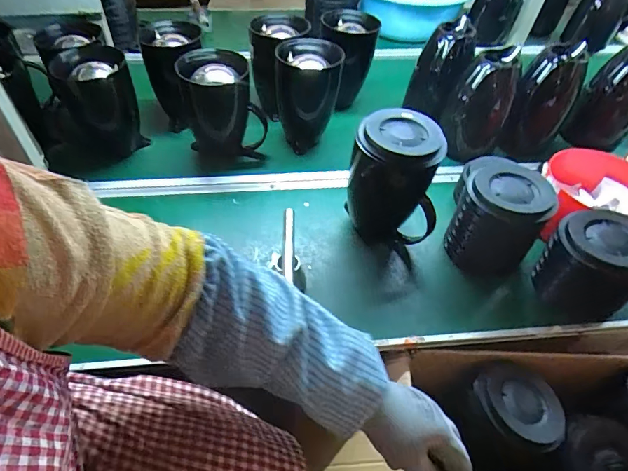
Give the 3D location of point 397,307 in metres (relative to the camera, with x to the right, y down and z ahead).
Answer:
(0.124, 0.109, 0.604)

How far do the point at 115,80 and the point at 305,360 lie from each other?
0.61 m

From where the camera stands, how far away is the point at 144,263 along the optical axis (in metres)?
0.28

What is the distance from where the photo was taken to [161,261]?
287 mm

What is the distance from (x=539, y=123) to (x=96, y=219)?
0.91 m

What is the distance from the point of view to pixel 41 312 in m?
0.22

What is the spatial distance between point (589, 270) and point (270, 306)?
1.590ft

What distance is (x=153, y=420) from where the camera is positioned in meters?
0.38

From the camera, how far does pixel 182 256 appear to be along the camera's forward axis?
12.14 inches

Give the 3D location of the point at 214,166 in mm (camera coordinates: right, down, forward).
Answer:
(-227, -156, 870)

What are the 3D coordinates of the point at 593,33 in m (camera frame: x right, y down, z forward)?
(0.841, -0.614, 1.260)

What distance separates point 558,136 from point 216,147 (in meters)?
0.75

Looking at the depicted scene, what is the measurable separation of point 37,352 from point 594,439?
0.68m

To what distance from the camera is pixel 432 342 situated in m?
0.58

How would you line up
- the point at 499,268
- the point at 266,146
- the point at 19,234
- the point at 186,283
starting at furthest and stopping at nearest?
the point at 266,146 > the point at 499,268 > the point at 186,283 > the point at 19,234

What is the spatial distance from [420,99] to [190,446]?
0.83 m

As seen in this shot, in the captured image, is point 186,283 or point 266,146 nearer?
point 186,283

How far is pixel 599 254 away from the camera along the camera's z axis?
1.870ft

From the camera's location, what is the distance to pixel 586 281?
0.59 metres

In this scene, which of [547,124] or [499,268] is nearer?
[499,268]

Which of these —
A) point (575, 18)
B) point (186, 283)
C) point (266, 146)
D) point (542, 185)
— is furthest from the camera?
point (575, 18)

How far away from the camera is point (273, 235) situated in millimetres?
685

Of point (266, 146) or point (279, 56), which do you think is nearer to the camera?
point (279, 56)
